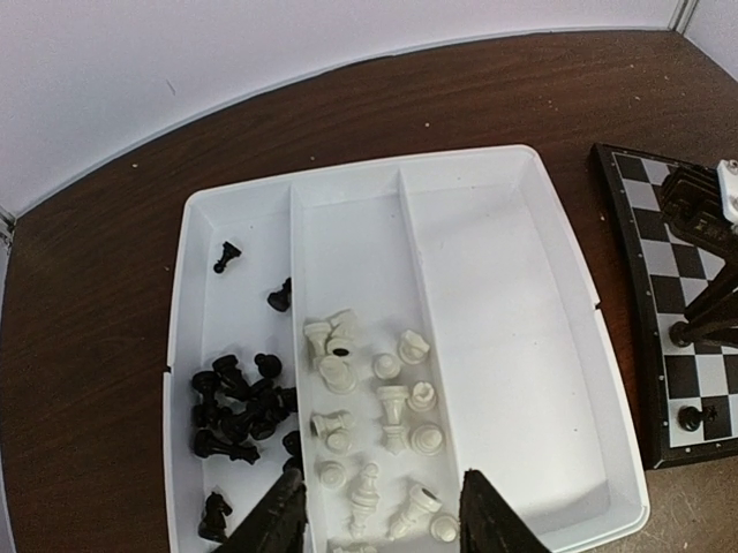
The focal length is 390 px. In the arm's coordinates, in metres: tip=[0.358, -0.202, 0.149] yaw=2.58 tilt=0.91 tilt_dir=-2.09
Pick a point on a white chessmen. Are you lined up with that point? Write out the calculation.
White chessmen: pixel (423, 504)
Going straight down, the gripper lands at: (394, 481)
Gap right in the picture ≈ 0.017 m
Gap up in the picture ≈ -0.013 m
Picture right, in the arm's axes = (cos(yaw), sin(yaw)) = (cos(2.58), sin(2.58)) = (-0.846, 0.533)
Picture up, in the arm's axes = (-sin(yaw), cos(yaw)) = (-0.533, -0.846)
Move = gap right · picture right + gap up · picture up = 0.017 · (-0.846, 0.533) + (-0.013) · (-0.533, -0.846) = (-0.007, 0.020) m
Target = tip + move = (0.358, -0.202) + (-0.007, 0.020) = (0.351, -0.182) m
Length of the move = √((-0.007)² + 0.020²) = 0.021 m
Lined up (within 0.02 m)? 0.021 ≥ 0.02, so no
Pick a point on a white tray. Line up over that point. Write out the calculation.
White tray: pixel (450, 247)
Going straight down, the gripper lands at: (394, 481)
Gap right in the picture ≈ 0.043 m
Gap up in the picture ≈ 0.159 m
Picture right, in the arm's axes = (cos(yaw), sin(yaw)) = (cos(2.58), sin(2.58)) = (-0.846, 0.533)
Picture up, in the arm's axes = (-sin(yaw), cos(yaw)) = (-0.533, -0.846)
Move = gap right · picture right + gap up · picture up = 0.043 · (-0.846, 0.533) + 0.159 · (-0.533, -0.846) = (-0.121, -0.112) m
Target = tip + move = (0.358, -0.202) + (-0.121, -0.112) = (0.237, -0.314) m
Length of the move = √((-0.121)² + (-0.112)²) = 0.165 m
Lined up before the move (within 0.02 m)? 0.165 ≥ 0.02, so no
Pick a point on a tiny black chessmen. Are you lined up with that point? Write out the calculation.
Tiny black chessmen: pixel (232, 252)
Going straight down, the gripper lands at: (394, 481)
Gap right in the picture ≈ -0.118 m
Gap up in the picture ≈ 0.154 m
Picture right, in the arm's axes = (cos(yaw), sin(yaw)) = (cos(2.58), sin(2.58)) = (-0.846, 0.533)
Picture up, in the arm's axes = (-sin(yaw), cos(yaw)) = (-0.533, -0.846)
Move = gap right · picture right + gap up · picture up = -0.118 · (-0.846, 0.533) + 0.154 · (-0.533, -0.846) = (0.018, -0.193) m
Target = tip + move = (0.358, -0.202) + (0.018, -0.193) = (0.376, -0.395) m
Length of the move = √(0.018² + (-0.193)²) = 0.194 m
Lined up (within 0.02 m)? 0.194 ≥ 0.02, so no
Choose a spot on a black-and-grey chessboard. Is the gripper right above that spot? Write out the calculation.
Black-and-grey chessboard: pixel (670, 270)
Going straight down, the gripper lands at: (394, 481)
Gap right in the picture ≈ 0.219 m
Gap up in the picture ≈ 0.131 m
Picture right, in the arm's axes = (cos(yaw), sin(yaw)) = (cos(2.58), sin(2.58)) = (-0.846, 0.533)
Picture up, in the arm's axes = (-sin(yaw), cos(yaw)) = (-0.533, -0.846)
Move = gap right · picture right + gap up · picture up = 0.219 · (-0.846, 0.533) + 0.131 · (-0.533, -0.846) = (-0.255, 0.006) m
Target = tip + move = (0.358, -0.202) + (-0.255, 0.006) = (0.103, -0.196) m
Length of the move = √((-0.255)² + 0.006²) = 0.255 m
Lined up (within 0.02 m)? 0.255 ≥ 0.02, so no
